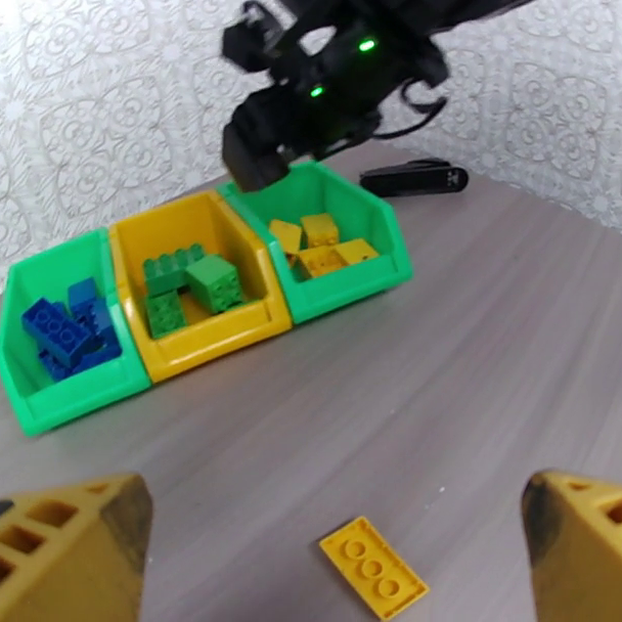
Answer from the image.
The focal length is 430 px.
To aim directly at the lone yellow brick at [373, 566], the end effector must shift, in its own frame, down.
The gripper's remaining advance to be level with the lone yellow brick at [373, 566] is 5.5 cm.
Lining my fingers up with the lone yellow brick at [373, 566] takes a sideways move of 2.5 cm to the right.
